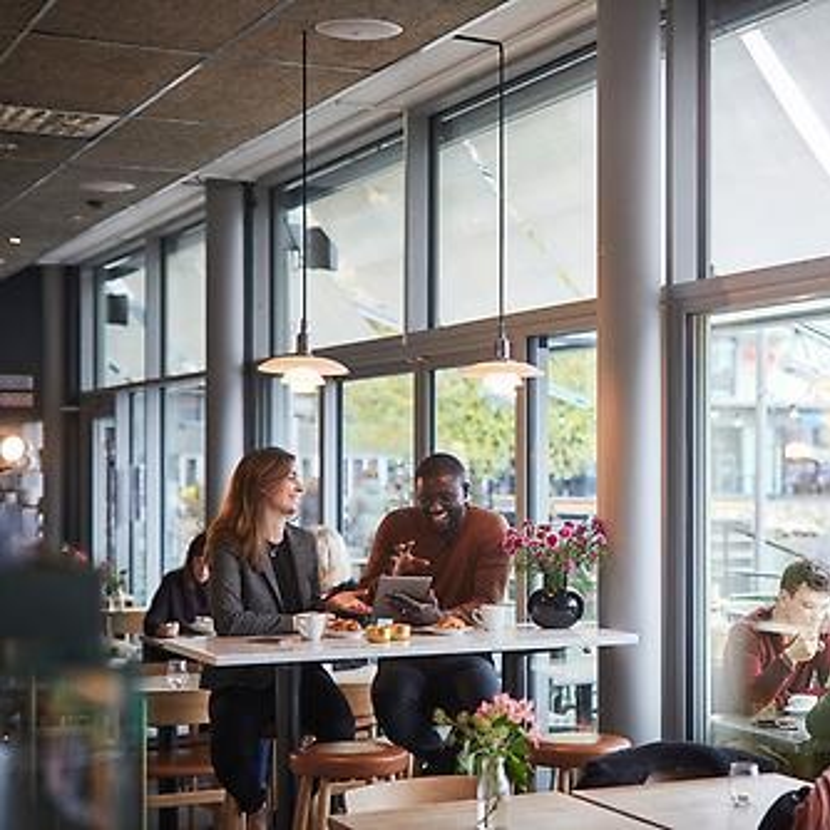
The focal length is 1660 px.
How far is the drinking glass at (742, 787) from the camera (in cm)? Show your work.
Opposite edges: (744, 761), (744, 806)
Physical size ≈ 11.6 cm
Size in pixels = 806 - 761 = 45 px
Distance = focal length × physical size / size in pixels = 1660 × 11.6 / 45 = 427.9 cm
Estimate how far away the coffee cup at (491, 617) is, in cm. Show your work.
Opposite edges: (473, 617), (514, 617)
Physical size ≈ 16.6 cm
Size in pixels = 514 - 473 = 41 px
Distance = focal length × physical size / size in pixels = 1660 × 16.6 / 41 = 672.1 cm
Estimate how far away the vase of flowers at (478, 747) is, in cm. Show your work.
Opposite edges: (435, 724), (535, 724)
Physical size ≈ 23.6 cm
Size in pixels = 535 - 435 = 100 px
Distance = focal length × physical size / size in pixels = 1660 × 23.6 / 100 = 391.8 cm
